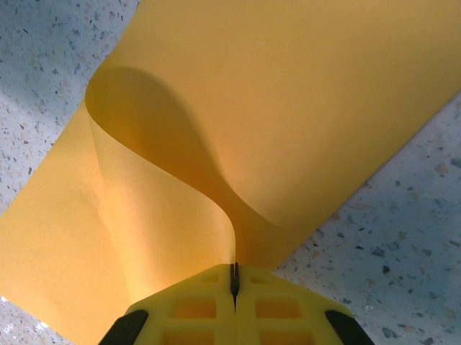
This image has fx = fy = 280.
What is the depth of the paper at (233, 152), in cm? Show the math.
Real size ≈ 9.5 cm
Opposite edges: (122, 38), (311, 232)
Size in the image = √((311 - 122)² + (232 - 38)²) = 271 px
Distance from the camera = focal length · real size / size in the image = 280 · 9.5 / 271 = 9.8 cm
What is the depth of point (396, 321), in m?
0.085
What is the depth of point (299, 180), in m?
0.087
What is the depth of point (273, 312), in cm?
7.1
